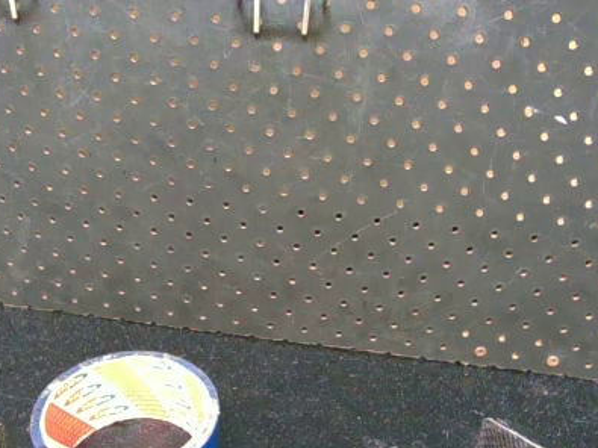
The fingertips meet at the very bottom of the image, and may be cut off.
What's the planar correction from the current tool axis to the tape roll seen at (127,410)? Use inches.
2.9 inches left, then 5.5 inches down

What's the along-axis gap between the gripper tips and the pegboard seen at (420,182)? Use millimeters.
235 millimeters

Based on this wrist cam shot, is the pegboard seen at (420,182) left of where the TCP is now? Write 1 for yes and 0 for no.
0

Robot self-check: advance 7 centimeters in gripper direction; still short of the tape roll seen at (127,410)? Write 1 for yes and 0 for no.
1

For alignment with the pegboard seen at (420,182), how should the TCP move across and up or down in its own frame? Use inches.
4.2 inches right, then 0.9 inches down

